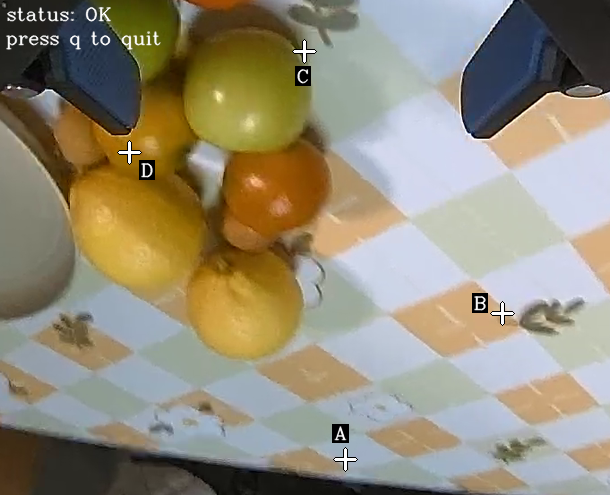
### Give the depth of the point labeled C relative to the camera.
I'd estimate 25.2cm.

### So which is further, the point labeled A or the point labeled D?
My answer is the point labeled A.

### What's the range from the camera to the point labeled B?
35.6cm, roughly.

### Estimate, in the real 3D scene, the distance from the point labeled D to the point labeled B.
Estimated: 21.7cm.

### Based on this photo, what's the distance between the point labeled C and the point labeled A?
Estimated: 36.7cm.

